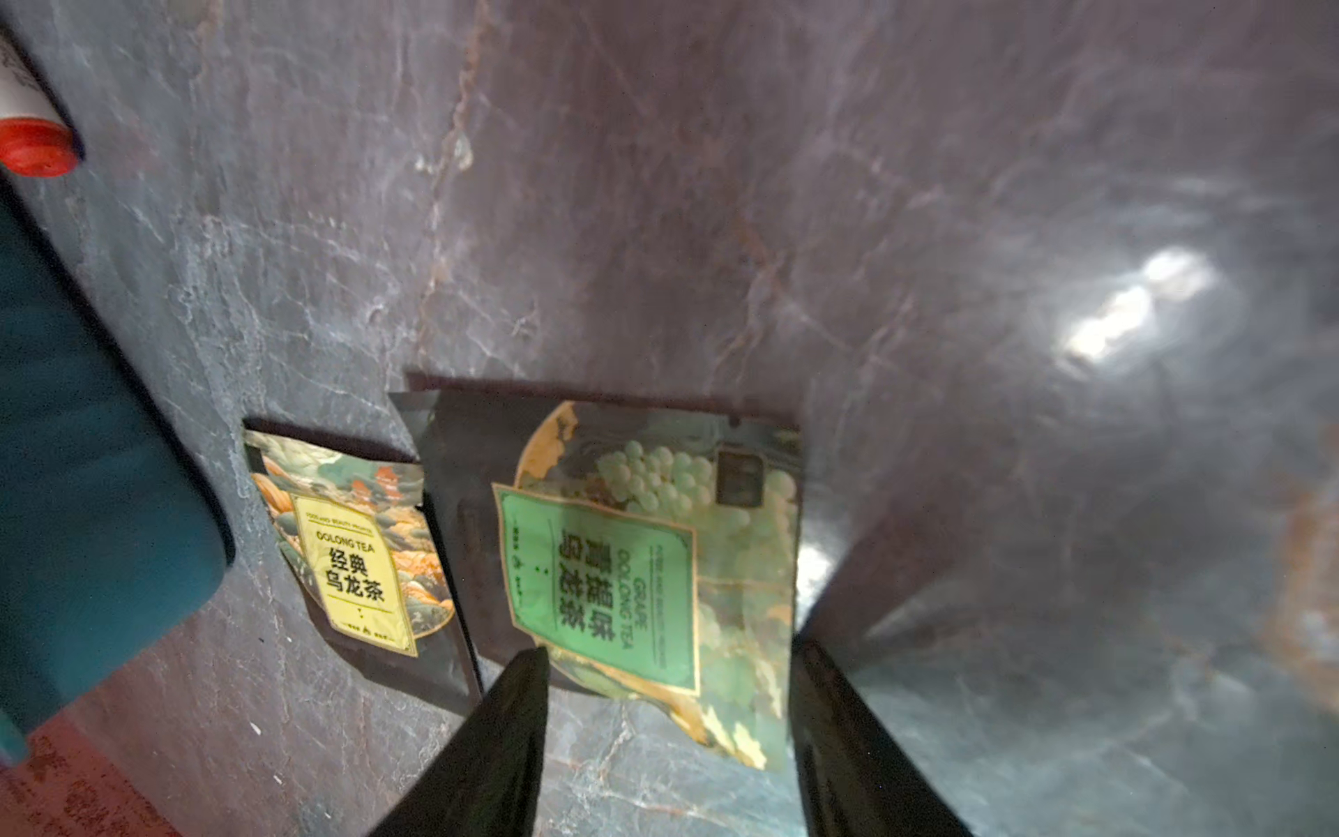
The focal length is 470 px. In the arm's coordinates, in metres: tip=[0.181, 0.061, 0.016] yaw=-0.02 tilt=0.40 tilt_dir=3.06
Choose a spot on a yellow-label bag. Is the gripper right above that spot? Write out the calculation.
Yellow-label bag: at (353, 559)
Going straight down, the gripper lands at: (673, 655)
Error right in the picture: about -0.105 m
Error up in the picture: about -0.014 m (measured in the arm's xy plane; from this camera angle, the point appears above the landing spot)
Picture right, in the arm's axes = (cos(yaw), sin(yaw)) = (cos(-0.02), sin(-0.02)) = (1.000, -0.020)
Picture up, in the arm's axes = (-sin(yaw), cos(yaw)) = (0.020, 1.000)
Move = error right * picture right + error up * picture up = -0.105 * (1.000, -0.020) + (-0.014) * (0.020, 1.000) = (-0.105, -0.012) m
Target = tip + move = (0.181, 0.061) + (-0.105, -0.012) = (0.076, 0.049) m
Length of the move = sqrt((-0.105)^2 + (-0.012)^2) = 0.106 m
Lined up (within 0.02 m)? 0.106 >= 0.02, so no
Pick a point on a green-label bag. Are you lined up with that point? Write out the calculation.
Green-label bag: at (615, 566)
Going straight down, the gripper lands at: (673, 655)
Error right in the picture: about -0.014 m
Error up in the picture: about 0.016 m
Picture right, in the arm's axes = (cos(yaw), sin(yaw)) = (cos(-0.02), sin(-0.02)) = (1.000, -0.020)
Picture up, in the arm's axes = (-sin(yaw), cos(yaw)) = (0.020, 1.000)
Move = error right * picture right + error up * picture up = -0.014 * (1.000, -0.020) + 0.016 * (0.020, 1.000) = (-0.014, 0.016) m
Target = tip + move = (0.181, 0.061) + (-0.014, 0.016) = (0.167, 0.077) m
Length of the move = sqrt((-0.014)^2 + 0.016^2) = 0.021 m
Lined up (within 0.02 m)? 0.021 >= 0.02, so no
